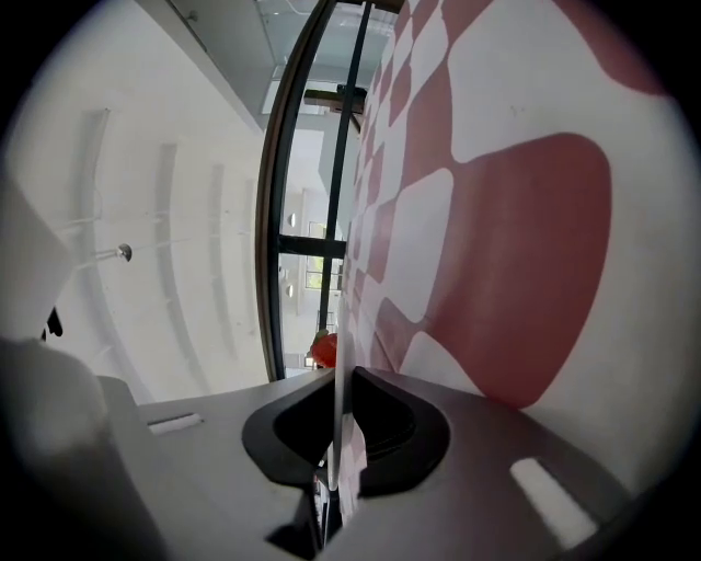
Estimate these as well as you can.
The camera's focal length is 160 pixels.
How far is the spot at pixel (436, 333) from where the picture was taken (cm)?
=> 7.8 centimeters
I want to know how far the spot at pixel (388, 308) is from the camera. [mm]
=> 146 millimeters
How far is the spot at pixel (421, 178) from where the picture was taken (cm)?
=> 9.7 centimeters
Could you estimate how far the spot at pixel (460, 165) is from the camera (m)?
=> 0.061 meters
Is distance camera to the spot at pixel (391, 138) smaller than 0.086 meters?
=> no
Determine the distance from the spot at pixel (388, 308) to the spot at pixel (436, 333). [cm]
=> 6.9 centimeters
